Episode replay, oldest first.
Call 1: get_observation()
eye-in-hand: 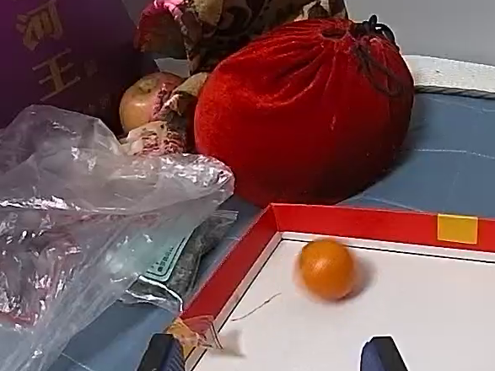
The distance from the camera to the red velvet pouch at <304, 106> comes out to 35.0 cm.
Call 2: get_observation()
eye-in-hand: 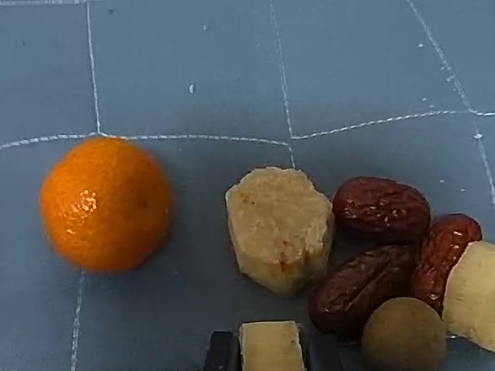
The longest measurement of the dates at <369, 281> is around 3.4 cm.
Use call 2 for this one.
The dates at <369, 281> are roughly 1.5 cm across.
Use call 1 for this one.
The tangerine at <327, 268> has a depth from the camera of 28.4 cm.
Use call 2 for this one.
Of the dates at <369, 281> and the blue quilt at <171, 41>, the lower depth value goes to the dates.
